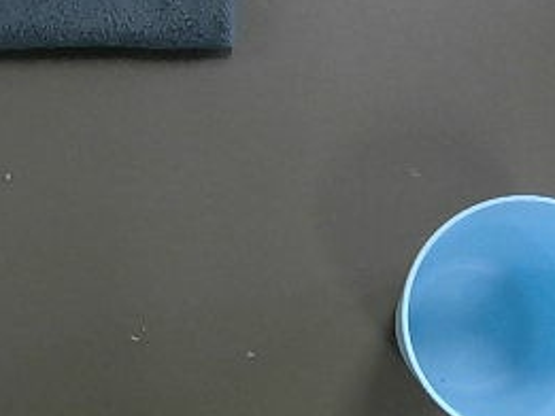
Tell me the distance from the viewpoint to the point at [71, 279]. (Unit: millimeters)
Looks like 389 millimeters.
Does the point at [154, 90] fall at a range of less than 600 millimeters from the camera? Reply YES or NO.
YES
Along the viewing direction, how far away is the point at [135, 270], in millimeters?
Its depth is about 390 millimeters.
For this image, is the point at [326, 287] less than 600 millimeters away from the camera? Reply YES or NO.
YES
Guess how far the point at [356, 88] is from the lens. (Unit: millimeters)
Approximately 405 millimeters.
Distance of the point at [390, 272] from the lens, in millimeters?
393 millimeters or so.
